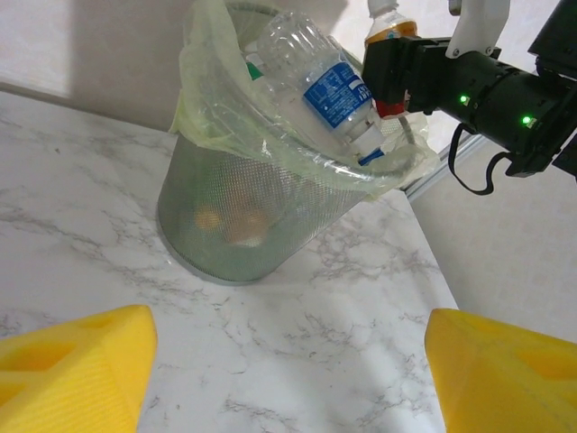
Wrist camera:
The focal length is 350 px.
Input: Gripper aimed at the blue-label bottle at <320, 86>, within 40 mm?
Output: yes
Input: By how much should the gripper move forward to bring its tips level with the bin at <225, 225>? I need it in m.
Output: 0.273 m
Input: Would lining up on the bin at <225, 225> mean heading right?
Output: no
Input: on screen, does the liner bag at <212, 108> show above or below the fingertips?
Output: above
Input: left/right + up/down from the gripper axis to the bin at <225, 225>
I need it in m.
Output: left 0.076 m, down 0.136 m
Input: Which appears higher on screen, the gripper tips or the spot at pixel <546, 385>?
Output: the gripper tips
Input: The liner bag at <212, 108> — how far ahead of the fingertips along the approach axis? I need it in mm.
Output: 229 mm
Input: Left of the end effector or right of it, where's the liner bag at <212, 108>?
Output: left
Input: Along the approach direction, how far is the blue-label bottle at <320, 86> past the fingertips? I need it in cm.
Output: 29.2 cm
